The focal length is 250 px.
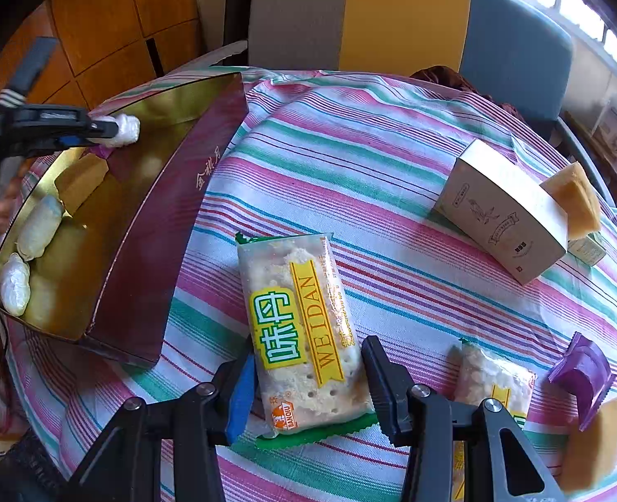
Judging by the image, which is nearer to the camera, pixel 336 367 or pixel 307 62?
pixel 336 367

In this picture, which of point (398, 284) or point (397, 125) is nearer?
point (398, 284)

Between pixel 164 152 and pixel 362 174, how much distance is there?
203 mm

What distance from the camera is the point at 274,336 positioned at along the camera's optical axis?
100 mm

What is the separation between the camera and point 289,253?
0.401 ft

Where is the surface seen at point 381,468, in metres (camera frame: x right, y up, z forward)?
(0.035, -0.103, 0.084)

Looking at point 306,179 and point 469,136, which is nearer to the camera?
point 306,179

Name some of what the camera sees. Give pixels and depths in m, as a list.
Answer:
- striped worktop [355,151]: 0.206 m
- cracker packet [301,328]: 0.102 m
- white box [503,217]: 0.128 m

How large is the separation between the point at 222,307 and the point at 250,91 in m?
0.281

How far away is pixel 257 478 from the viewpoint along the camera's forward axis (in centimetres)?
8.2

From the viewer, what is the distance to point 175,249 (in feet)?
0.440

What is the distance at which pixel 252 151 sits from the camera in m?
0.199

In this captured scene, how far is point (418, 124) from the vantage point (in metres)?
0.239

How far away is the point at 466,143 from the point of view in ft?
0.735

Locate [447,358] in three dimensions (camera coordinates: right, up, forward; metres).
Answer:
(0.077, -0.057, 0.115)

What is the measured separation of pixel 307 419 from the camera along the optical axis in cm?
8.5

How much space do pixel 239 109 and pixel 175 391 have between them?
23.6 centimetres
